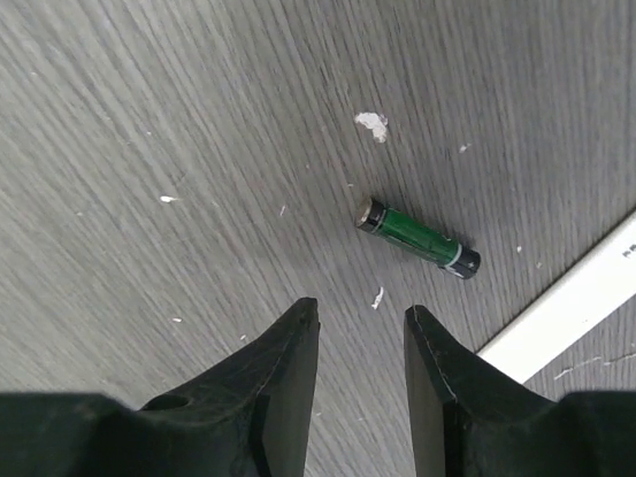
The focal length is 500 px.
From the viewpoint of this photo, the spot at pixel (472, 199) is 15 centimetres away.
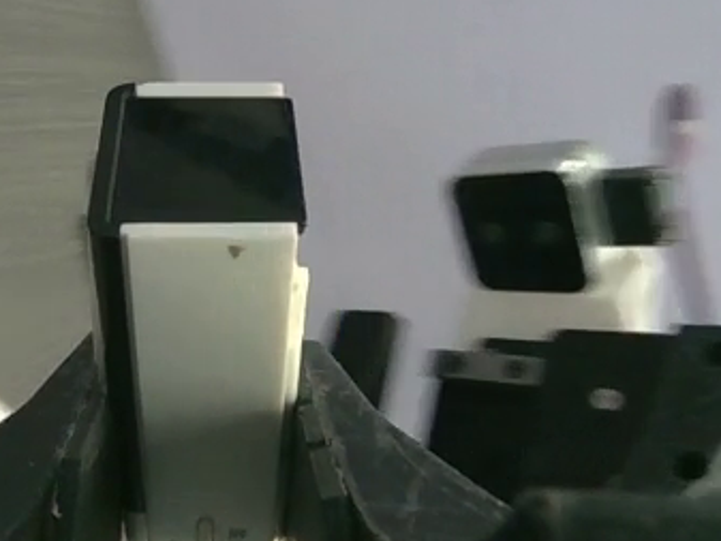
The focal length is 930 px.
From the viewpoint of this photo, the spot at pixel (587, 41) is 79 centimetres away.
